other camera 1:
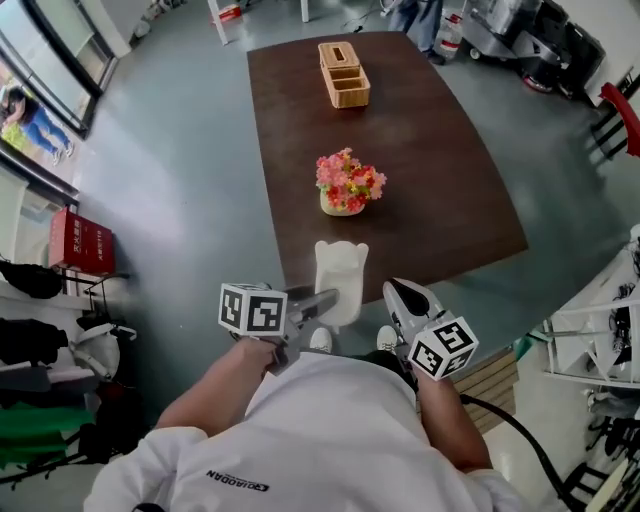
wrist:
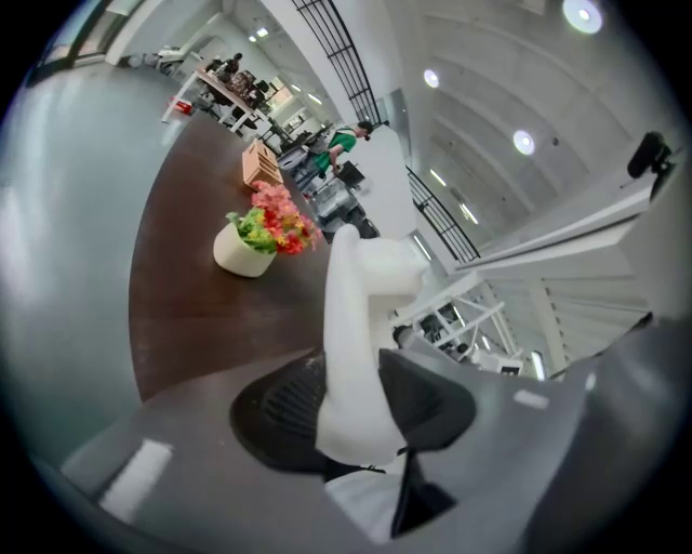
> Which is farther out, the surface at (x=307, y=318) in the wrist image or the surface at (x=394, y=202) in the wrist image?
surface at (x=394, y=202) in the wrist image
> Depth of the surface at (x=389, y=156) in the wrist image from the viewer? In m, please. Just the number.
4.34
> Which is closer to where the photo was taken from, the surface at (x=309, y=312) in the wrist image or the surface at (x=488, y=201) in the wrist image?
surface at (x=309, y=312) in the wrist image
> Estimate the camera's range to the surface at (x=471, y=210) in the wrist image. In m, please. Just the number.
5.99
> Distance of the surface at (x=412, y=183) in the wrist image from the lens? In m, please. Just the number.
5.66
